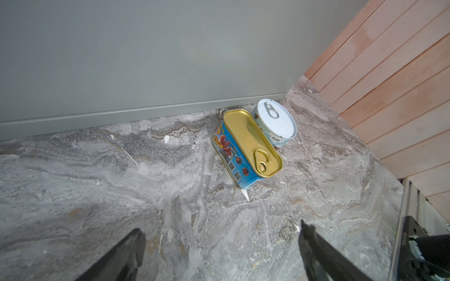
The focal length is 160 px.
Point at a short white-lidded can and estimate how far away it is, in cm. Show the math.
Position in the image: (274, 119)
Endpoints: (259, 101), (289, 140)
Size in pixels = √((289 - 259)² + (140 - 101)²) = 49 px
Physical size ≈ 7.4 cm
Distance = focal length × physical size / size in pixels = 160 × 7.4 / 49 = 24.2 cm
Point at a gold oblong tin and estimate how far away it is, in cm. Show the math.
Position in the image: (263, 157)
Endpoints: (229, 110), (274, 174)
Size in pixels = √((274 - 229)² + (174 - 110)²) = 78 px
Physical size ≈ 10.2 cm
Distance = focal length × physical size / size in pixels = 160 × 10.2 / 78 = 20.9 cm
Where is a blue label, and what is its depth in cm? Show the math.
Position in the image: (239, 168)
Endpoints: (215, 132), (252, 183)
Size in pixels = √((252 - 215)² + (183 - 132)²) = 63 px
Physical size ≈ 8.5 cm
Distance = focal length × physical size / size in pixels = 160 × 8.5 / 63 = 21.6 cm
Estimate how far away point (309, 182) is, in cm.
29.9
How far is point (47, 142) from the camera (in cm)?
15.9
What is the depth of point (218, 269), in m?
0.165
